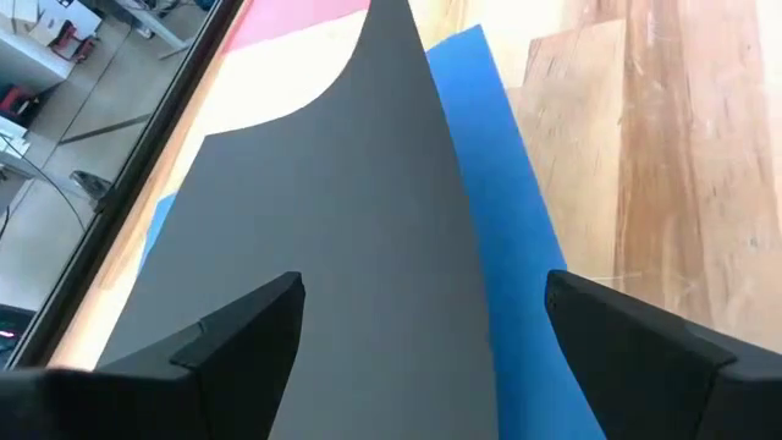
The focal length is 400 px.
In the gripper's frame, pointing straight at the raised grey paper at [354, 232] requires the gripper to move down.
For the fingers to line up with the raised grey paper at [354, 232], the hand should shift 31 mm left.
